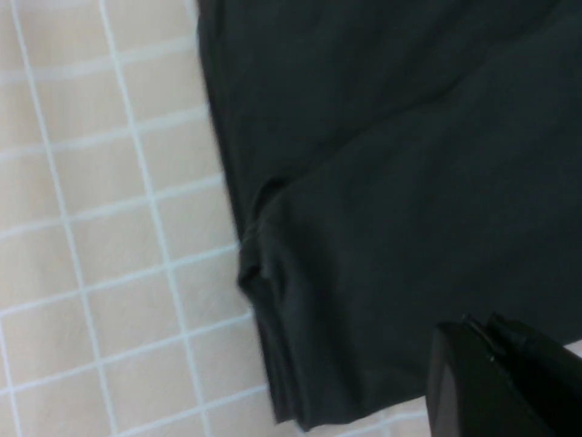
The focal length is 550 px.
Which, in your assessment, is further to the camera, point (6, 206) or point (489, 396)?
point (6, 206)

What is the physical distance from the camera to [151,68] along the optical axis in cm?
32.3

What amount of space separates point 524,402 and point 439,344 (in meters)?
0.024

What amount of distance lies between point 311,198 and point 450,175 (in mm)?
85

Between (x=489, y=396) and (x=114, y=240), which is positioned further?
(x=114, y=240)

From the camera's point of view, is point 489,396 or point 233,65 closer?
point 489,396

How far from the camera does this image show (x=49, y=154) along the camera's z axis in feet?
1.020

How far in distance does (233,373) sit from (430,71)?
216mm

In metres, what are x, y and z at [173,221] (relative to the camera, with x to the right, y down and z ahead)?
(-0.068, 0.002, 0.317)

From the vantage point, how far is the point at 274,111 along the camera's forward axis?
1.052ft

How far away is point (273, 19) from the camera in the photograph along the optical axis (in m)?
0.325

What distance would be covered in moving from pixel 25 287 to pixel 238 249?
0.395ft

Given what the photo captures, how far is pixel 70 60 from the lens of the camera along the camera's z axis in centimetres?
31.7

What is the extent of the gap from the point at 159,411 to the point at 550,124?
0.277 metres

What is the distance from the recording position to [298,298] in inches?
11.59

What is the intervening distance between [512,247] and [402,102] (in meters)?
0.107

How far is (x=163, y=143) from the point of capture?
0.321 m

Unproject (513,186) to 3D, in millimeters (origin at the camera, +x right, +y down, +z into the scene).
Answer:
(129, -19, 325)

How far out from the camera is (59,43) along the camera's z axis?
317 millimetres

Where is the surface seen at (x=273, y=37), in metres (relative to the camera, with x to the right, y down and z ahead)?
(-0.011, -0.107, 0.324)

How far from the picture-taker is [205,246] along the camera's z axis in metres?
0.318
